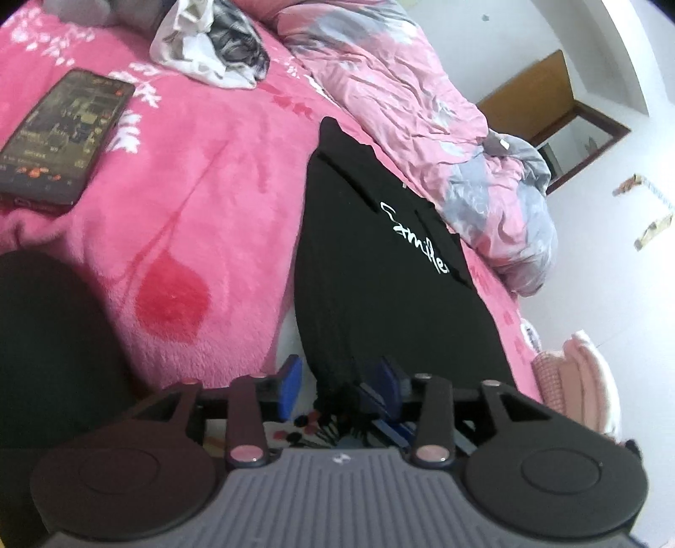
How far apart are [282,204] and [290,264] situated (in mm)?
68

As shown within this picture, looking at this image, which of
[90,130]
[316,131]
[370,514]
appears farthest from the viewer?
[316,131]

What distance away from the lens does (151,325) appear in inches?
6.06

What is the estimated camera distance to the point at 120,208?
0.479ft

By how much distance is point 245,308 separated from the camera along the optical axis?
194mm

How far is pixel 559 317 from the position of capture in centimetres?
150.8

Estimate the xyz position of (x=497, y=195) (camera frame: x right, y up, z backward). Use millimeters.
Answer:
(450, 264, -786)

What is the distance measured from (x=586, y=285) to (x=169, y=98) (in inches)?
80.01

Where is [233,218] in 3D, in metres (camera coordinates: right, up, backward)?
(-0.078, 0.051, -0.217)

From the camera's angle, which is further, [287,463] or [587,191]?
[587,191]

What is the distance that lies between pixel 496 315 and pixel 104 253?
2.440ft

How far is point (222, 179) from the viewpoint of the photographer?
0.230 meters

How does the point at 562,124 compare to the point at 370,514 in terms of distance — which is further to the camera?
the point at 562,124

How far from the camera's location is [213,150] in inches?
9.38

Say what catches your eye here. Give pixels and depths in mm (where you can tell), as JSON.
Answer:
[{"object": "pink blanket", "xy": [202, 177], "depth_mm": 213}, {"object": "black T-shirt", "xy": [379, 274], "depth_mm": 334}, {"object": "phone", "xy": [63, 135]}, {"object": "dark garment", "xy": [46, 345]}, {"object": "crumpled pink quilt", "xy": [443, 126], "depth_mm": 860}]

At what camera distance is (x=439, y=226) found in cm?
66.9

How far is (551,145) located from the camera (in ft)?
8.186

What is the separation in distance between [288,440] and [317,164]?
31.8cm
